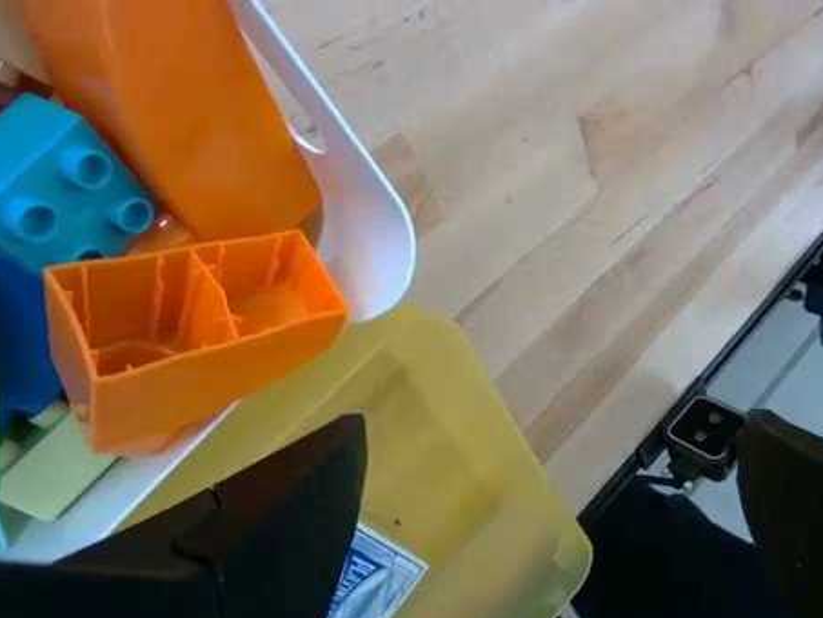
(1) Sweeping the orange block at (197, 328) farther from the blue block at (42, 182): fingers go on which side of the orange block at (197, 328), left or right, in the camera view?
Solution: Left.
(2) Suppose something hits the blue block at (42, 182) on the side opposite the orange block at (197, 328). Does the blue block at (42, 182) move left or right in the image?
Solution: Right.
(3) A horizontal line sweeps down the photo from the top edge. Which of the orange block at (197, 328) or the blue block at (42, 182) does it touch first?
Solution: The blue block.
